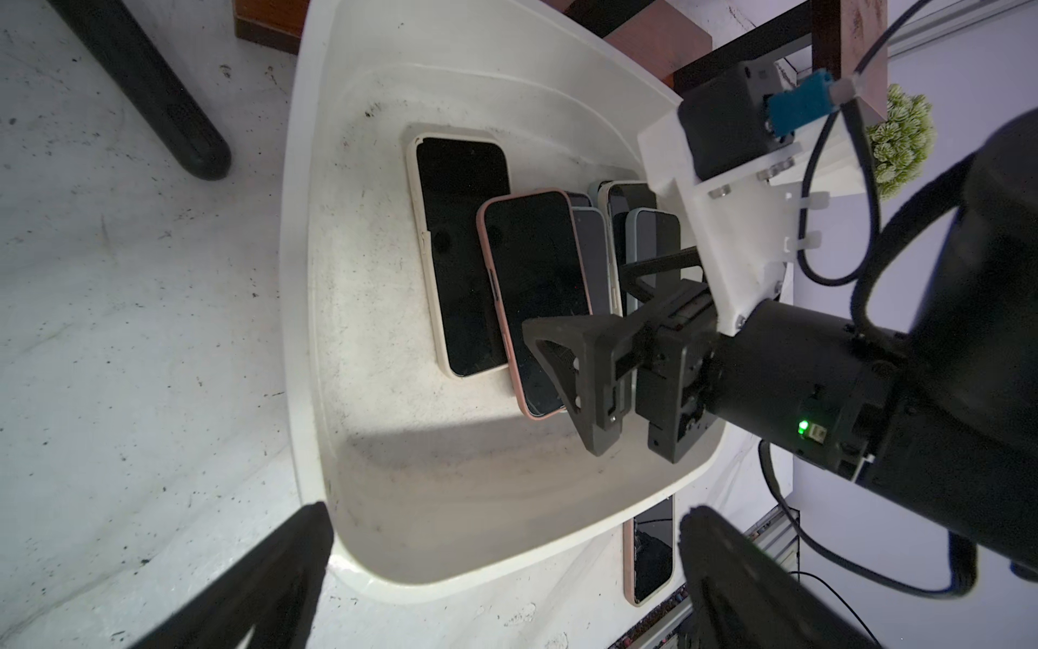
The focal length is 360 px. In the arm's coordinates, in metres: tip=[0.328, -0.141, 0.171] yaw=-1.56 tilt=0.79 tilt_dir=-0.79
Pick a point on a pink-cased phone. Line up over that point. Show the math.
Pink-cased phone: pixel (481, 214)
Where the gripper would land: (362, 420)
Offset right in the picture ≈ 0.072 m
Offset up in the picture ≈ 0.126 m
Picture right, in the arm's axes = (cos(yaw), sin(yaw)) = (cos(-1.56), sin(-1.56)) = (0.011, -1.000)
Picture up, in the arm's axes = (-sin(yaw), cos(yaw)) = (1.000, 0.011)
Move = offset right × picture right + offset up × picture up = 0.072 × (0.011, -1.000) + 0.126 × (1.000, 0.011) = (0.127, -0.071) m
New position = tip + move = (0.328, -0.141) + (0.127, -0.071) = (0.455, -0.212) m
Length of the move = √(0.127² + (-0.071)²) = 0.145 m
Already lined up (within 0.02 m)? 0.145 ≥ 0.02, so no
